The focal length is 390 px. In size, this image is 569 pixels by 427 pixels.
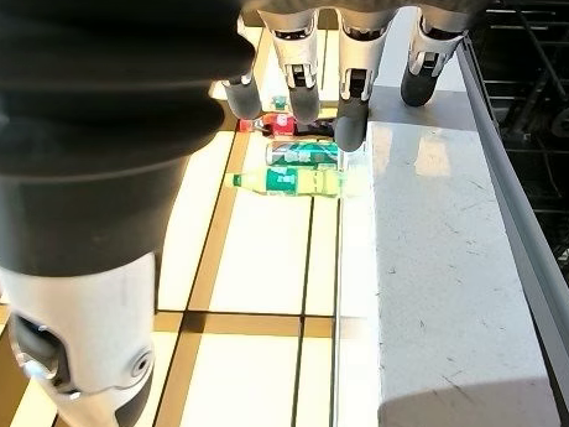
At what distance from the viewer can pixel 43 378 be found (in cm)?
7.1

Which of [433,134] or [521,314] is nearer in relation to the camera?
[521,314]

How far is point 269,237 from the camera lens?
2.395ft

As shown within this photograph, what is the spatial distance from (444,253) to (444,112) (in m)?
0.059

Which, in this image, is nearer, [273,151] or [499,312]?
[499,312]

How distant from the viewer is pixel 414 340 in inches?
3.25

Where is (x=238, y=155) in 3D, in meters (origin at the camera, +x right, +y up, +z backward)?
(-0.094, 0.123, -0.835)

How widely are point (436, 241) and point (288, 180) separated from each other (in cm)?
56.5

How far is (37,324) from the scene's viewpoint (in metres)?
0.065

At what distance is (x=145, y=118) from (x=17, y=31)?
0.016m

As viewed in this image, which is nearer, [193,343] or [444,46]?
[444,46]

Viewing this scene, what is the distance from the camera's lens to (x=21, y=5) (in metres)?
0.044

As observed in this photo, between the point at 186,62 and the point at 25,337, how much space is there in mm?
52

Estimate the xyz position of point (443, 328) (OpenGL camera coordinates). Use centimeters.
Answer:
(3.6, -2.6, -8.4)

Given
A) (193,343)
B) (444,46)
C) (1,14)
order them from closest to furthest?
(1,14) → (444,46) → (193,343)

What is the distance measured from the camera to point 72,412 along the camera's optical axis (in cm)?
7.9

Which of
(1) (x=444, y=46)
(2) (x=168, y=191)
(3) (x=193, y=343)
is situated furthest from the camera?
(3) (x=193, y=343)

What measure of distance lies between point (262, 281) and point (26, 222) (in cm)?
64.1

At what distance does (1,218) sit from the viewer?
0.176 feet

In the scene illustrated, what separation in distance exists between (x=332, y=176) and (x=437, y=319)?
1.931 feet

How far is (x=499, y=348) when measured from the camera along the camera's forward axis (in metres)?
0.082

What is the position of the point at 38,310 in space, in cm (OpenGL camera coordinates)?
(-3.8, -1.5, -6.3)

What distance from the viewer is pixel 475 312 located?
3.38 inches
